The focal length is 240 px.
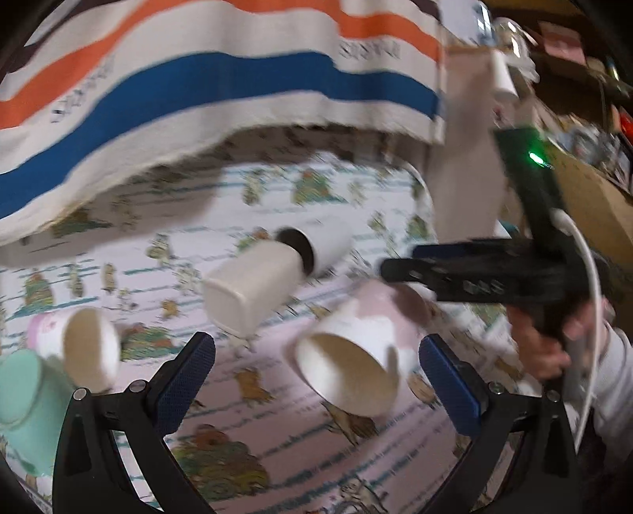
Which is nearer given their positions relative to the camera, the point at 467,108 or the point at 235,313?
the point at 235,313

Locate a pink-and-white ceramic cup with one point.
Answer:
(356, 351)

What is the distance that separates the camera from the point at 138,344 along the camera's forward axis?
19.9cm

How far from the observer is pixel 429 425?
5.92 inches

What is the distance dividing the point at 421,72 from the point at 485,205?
11.57 inches

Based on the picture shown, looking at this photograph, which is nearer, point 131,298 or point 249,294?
point 249,294

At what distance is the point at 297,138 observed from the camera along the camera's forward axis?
493 mm

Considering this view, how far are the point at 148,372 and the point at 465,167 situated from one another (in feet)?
2.014

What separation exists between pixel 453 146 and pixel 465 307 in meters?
0.351

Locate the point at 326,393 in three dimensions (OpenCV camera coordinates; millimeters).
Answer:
(10, 105, 177)

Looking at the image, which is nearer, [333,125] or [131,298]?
[131,298]

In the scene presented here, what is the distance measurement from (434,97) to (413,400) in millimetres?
537

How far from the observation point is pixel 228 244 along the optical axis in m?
0.350

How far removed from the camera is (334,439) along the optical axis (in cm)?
14.5

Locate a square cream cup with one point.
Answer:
[253, 288]

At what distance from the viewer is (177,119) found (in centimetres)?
17.4

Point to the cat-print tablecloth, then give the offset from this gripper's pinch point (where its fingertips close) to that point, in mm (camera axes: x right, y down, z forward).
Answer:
(276, 446), offset (-27, 96, 6)

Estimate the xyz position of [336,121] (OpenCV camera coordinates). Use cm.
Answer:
(3.9, -26.5, 39.4)

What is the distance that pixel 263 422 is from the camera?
15.4cm

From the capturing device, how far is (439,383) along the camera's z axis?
8.3 cm
